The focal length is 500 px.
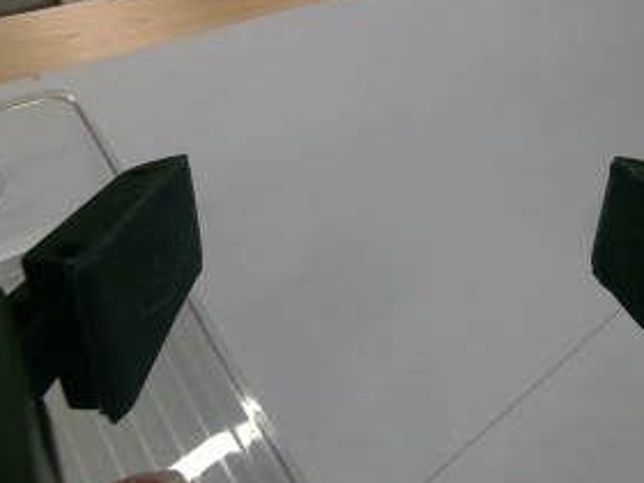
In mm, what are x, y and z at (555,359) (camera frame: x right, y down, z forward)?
(109, 55, 224)

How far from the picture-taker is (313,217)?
0.261 meters

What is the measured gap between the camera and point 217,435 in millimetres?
196

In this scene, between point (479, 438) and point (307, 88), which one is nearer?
point (479, 438)

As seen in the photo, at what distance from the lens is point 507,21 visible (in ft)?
1.276

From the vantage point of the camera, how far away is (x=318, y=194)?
0.270 m

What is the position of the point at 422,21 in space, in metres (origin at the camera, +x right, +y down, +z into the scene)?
(0.078, -0.170, 0.376)

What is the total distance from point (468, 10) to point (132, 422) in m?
0.373

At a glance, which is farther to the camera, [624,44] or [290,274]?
[624,44]

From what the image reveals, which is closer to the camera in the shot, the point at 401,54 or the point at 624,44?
the point at 401,54

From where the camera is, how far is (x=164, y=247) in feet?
0.291

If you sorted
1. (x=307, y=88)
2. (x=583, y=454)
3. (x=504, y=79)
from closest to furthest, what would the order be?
(x=583, y=454)
(x=307, y=88)
(x=504, y=79)

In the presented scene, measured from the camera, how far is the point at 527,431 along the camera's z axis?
0.205m

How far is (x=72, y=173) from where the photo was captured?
0.266m

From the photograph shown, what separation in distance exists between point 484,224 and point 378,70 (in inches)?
5.43

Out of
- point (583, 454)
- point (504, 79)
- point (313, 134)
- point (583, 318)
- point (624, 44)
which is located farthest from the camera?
point (624, 44)

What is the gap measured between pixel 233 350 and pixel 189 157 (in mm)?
116

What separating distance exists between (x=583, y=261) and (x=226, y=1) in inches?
13.22

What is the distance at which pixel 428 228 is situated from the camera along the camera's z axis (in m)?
0.262

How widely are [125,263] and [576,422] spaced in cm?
20.6

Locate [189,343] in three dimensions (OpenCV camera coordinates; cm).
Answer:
(-5.5, 4.3, 21.7)

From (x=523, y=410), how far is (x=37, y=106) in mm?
298

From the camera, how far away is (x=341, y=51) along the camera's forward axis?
34.5 centimetres
